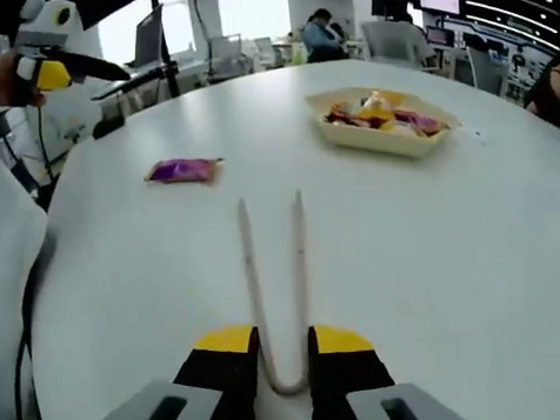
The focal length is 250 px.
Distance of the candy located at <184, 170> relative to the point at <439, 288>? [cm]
25

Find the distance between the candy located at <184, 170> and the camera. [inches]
10

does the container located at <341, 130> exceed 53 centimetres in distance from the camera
No.

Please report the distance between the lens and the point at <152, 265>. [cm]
16

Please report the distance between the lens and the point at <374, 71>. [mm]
704

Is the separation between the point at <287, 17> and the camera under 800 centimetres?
Yes.

